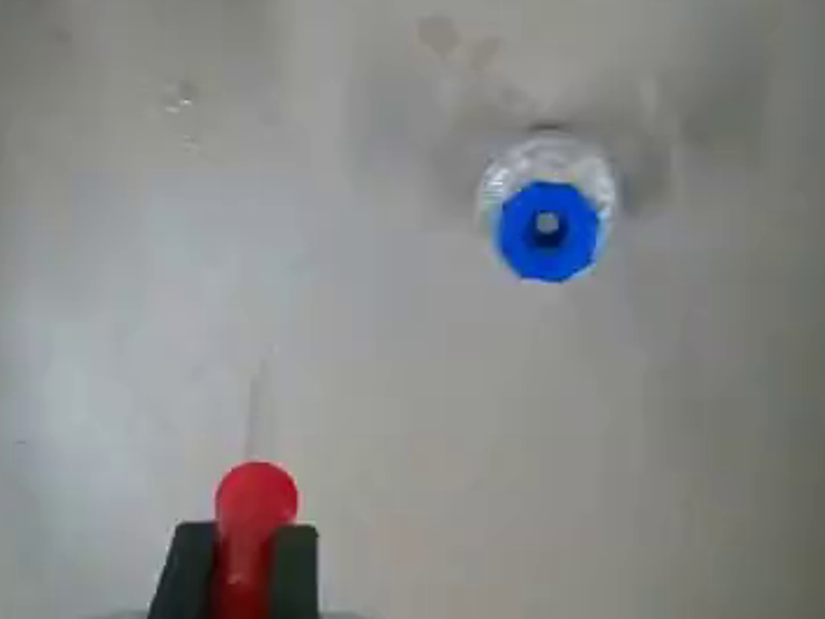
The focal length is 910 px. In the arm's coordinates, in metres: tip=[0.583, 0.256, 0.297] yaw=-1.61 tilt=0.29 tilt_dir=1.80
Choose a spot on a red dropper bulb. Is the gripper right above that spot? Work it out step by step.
Red dropper bulb: pixel (248, 522)
Where the gripper would land: (454, 253)
Gap right in the picture ~ 0.001 m
Gap up in the picture ~ 0.010 m, ignoring height (the point only appears below the landing spot because of the viewpoint)
Picture right, in the arm's axes = (cos(yaw), sin(yaw)) = (cos(-1.61), sin(-1.61)) = (-0.039, -0.999)
Picture up, in the arm's axes = (-sin(yaw), cos(yaw)) = (0.999, -0.039)
Move = gap right * picture right + gap up * picture up = 0.001 * (-0.039, -0.999) + 0.010 * (0.999, -0.039) = (0.010, -0.001) m
Goal = tip + move = (0.583, 0.256) + (0.010, -0.001) = (0.593, 0.255) m
Distance to move = sqrt(0.010**2 + (-0.001)**2) = 0.010 m
Lined up (within 0.02 m)? 0.010 < 0.02, so yes
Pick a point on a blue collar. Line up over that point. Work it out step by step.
Blue collar: pixel (548, 223)
Where the gripper would land: (454, 253)
Gap right in the picture ~ 0.044 m
Gap up in the picture ~ 0.031 m
Picture right, in the arm's axes = (cos(yaw), sin(yaw)) = (cos(-1.61), sin(-1.61)) = (-0.039, -0.999)
Picture up, in the arm's axes = (-sin(yaw), cos(yaw)) = (0.999, -0.039)
Move = gap right * picture right + gap up * picture up = 0.044 * (-0.039, -0.999) + 0.031 * (0.999, -0.039) = (0.029, -0.045) m
Goal = tip + move = (0.583, 0.256) + (0.029, -0.045) = (0.612, 0.211) m
Distance to move = sqrt(0.029**2 + (-0.045)**2) = 0.054 m
Lined up before the move (within 0.02 m)? 0.054 >= 0.02, so no
